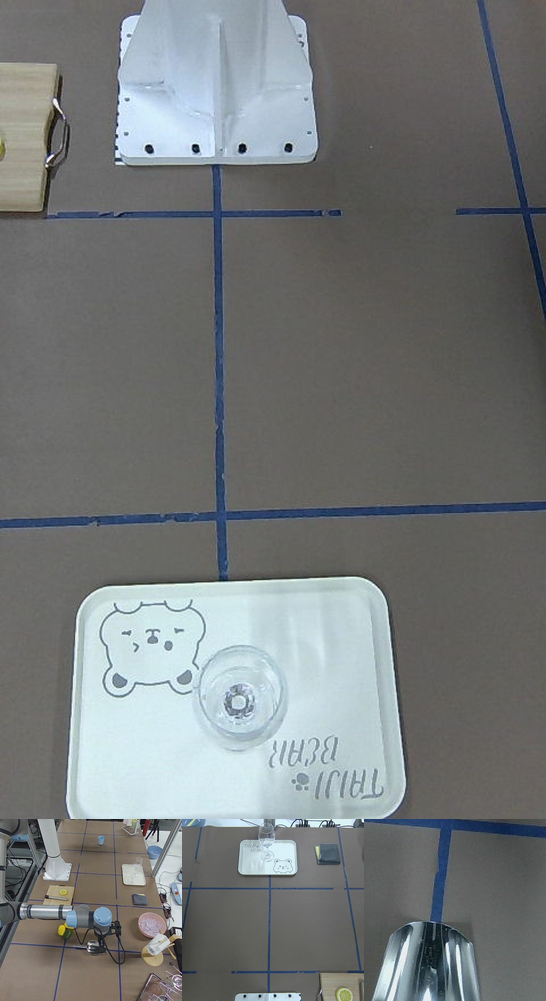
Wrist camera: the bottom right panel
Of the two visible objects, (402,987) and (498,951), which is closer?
(402,987)

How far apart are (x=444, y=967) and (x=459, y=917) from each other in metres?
0.050

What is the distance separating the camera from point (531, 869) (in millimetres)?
349

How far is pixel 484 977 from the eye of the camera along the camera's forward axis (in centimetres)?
35.0

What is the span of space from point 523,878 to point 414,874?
9.7 centimetres

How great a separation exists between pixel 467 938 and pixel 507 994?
6.1 cm

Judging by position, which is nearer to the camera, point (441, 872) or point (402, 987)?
point (402, 987)

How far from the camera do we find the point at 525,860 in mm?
348

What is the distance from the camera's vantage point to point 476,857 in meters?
0.345

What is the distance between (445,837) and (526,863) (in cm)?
7.6

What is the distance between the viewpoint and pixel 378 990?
1.039 ft

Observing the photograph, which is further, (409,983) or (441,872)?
(441,872)

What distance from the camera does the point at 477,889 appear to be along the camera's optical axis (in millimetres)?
346

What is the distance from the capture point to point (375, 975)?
343mm

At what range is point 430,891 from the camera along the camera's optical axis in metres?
0.343

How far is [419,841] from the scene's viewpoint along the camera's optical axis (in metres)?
0.341

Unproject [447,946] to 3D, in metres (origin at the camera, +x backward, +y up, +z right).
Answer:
(-0.327, -0.031, -0.007)

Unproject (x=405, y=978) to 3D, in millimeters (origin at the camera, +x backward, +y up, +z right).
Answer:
(-321, -58, -42)

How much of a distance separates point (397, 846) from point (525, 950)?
14.8 centimetres

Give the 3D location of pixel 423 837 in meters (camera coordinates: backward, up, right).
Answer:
(-0.341, 0.066, -0.029)

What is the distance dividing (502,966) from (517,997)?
0.030 m
